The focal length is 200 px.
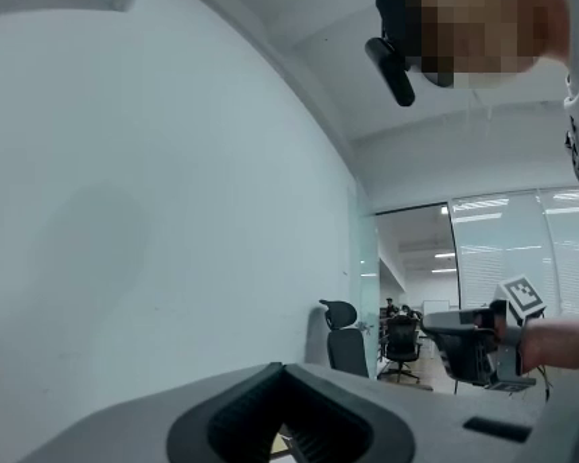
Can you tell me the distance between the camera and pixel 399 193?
2.493 m

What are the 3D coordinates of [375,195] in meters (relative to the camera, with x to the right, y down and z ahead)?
(1.147, -0.503, 2.672)

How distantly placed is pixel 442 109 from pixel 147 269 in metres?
3.389

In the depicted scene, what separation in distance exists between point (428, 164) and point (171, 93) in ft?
9.272

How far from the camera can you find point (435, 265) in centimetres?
343.4

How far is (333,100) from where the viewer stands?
93.19 inches

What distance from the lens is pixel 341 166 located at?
1934 millimetres

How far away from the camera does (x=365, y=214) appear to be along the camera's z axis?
2.217 meters

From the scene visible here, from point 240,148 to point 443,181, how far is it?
8.238 feet

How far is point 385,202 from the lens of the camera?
2562 millimetres

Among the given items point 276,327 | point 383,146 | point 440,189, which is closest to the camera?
point 276,327

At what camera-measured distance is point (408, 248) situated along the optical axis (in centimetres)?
353.1

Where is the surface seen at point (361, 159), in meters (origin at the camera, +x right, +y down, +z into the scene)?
(1.061, -1.091, 2.946)

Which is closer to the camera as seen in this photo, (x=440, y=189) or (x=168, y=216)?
(x=168, y=216)

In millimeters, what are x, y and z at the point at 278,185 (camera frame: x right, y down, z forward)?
(-55, -229, 1003)

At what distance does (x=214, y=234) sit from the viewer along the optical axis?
0.645 metres

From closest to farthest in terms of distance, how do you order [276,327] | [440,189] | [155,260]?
1. [155,260]
2. [276,327]
3. [440,189]

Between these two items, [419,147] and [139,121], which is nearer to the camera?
[139,121]

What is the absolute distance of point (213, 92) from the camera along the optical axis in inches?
29.49

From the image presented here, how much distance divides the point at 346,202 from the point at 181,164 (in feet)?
5.100

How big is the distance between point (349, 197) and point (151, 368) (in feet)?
6.418

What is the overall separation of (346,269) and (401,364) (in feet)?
8.066

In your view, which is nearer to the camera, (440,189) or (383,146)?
(440,189)
